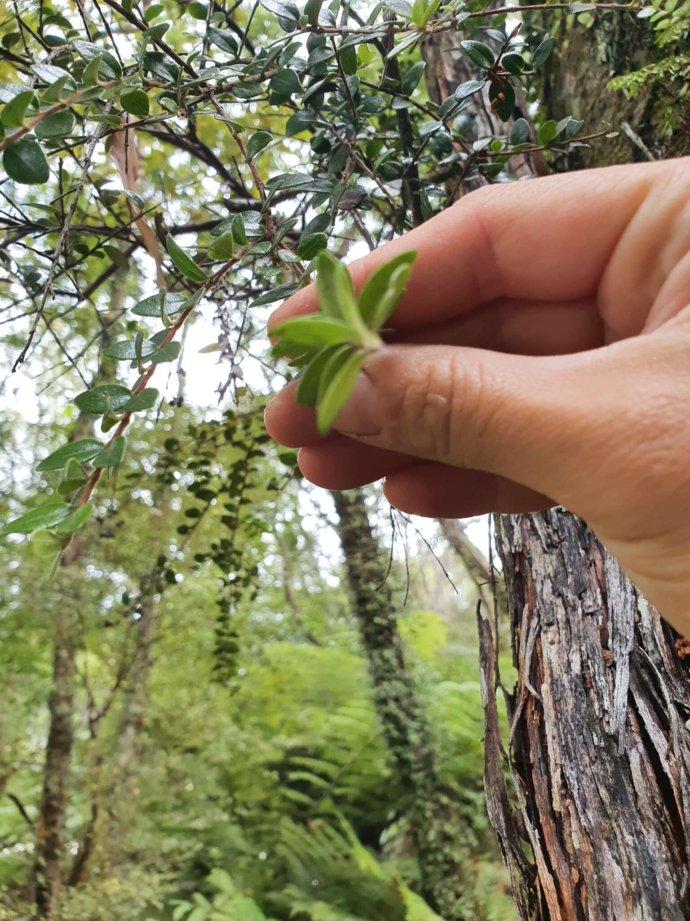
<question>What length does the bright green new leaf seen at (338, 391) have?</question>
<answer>16 millimetres</answer>
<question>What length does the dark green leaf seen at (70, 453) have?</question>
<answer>18 millimetres</answer>
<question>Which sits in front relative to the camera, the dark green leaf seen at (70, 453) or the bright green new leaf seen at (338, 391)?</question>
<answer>the bright green new leaf</answer>
